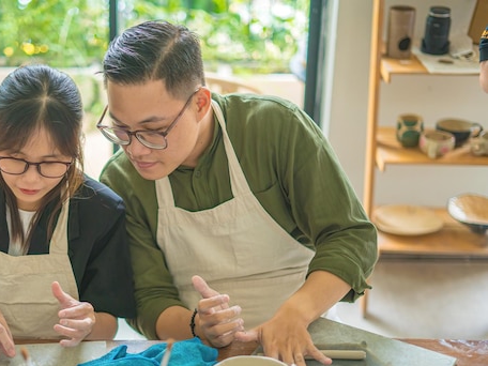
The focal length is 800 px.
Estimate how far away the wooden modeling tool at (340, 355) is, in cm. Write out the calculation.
Opposite edges: (323, 354), (366, 354)
True size across the view ≈ 9.5 cm
Size in the image = 366 - 323 = 43 px
Depth = focal length · true size / size in the image = 800 · 9.5 / 43 = 176.7 cm
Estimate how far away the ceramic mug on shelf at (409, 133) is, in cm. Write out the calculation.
Opposite edges: (409, 113), (409, 148)
True size across the view ≈ 14.9 cm
Size in the image = 148 - 113 = 35 px
Depth = focal length · true size / size in the image = 800 · 14.9 / 35 = 340.6 cm
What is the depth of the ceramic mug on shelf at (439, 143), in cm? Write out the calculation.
Opposite edges: (418, 143), (454, 143)
True size across the view ≈ 15.0 cm
Size in the image = 454 - 418 = 36 px
Depth = focal length · true size / size in the image = 800 · 15.0 / 36 = 333.3 cm
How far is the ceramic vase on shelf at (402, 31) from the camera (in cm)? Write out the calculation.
Opposite edges: (402, 5), (398, 58)
True size across the view ≈ 22.1 cm
Size in the image = √((402 - 398)² + (58 - 5)²) = 53 px
Depth = focal length · true size / size in the image = 800 · 22.1 / 53 = 333.6 cm
